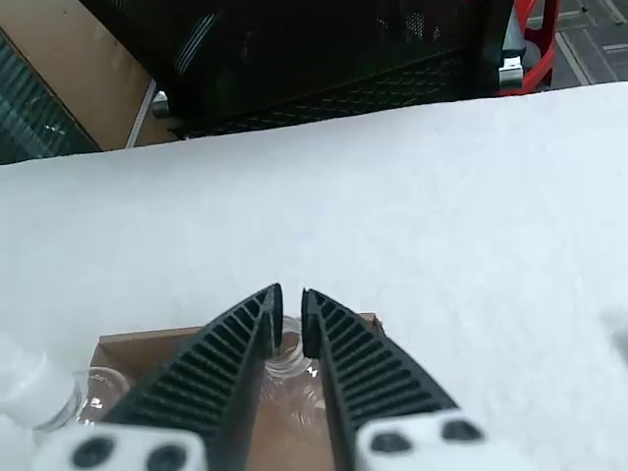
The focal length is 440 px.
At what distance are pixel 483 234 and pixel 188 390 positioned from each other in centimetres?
27.6

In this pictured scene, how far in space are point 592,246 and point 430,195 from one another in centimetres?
11.3

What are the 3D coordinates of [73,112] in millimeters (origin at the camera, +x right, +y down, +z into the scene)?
(-437, -217, 830)

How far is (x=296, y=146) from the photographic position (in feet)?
1.30

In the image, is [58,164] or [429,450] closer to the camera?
[429,450]

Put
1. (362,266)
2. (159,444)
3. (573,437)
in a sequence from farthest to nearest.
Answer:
(362,266) > (573,437) > (159,444)

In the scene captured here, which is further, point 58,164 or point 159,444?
point 58,164

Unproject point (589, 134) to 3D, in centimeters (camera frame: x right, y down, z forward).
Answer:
(21.7, -7.3, 34.5)

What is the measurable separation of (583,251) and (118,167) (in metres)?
0.39

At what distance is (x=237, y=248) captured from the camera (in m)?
0.35

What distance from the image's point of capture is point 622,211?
1.007 ft

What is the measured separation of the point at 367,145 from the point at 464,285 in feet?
0.48

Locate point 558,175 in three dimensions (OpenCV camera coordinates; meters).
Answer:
(0.186, -0.040, 0.333)

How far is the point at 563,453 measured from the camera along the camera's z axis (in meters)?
0.24

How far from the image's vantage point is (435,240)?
326 millimetres

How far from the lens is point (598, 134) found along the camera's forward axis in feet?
1.13

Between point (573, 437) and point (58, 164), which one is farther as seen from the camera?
point (58, 164)

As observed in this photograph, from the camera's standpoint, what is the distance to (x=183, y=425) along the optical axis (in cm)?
8.2

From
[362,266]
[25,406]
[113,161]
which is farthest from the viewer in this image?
[113,161]

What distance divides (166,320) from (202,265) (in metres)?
0.05

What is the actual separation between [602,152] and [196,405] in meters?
0.36

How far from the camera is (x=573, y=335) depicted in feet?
0.90

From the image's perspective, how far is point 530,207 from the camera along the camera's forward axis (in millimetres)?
324
